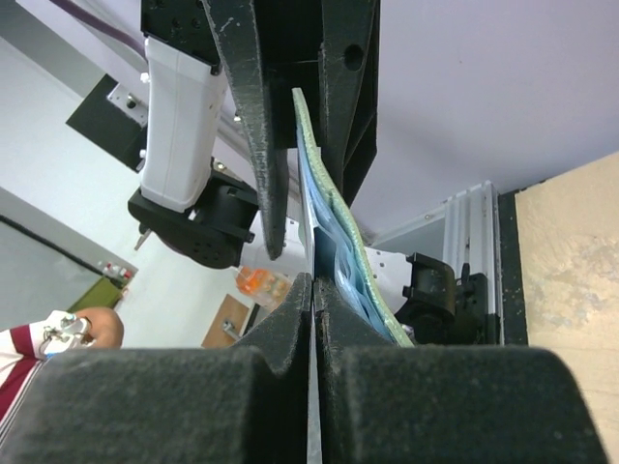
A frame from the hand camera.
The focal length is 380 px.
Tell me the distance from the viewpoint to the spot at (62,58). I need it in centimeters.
257.7 centimeters
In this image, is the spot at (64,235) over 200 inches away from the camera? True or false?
False
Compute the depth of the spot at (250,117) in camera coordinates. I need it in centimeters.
15.9 centimeters
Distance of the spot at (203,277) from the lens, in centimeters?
282.2 centimeters
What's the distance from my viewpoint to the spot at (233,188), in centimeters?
44.1 centimeters
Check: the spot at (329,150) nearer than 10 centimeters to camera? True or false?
False
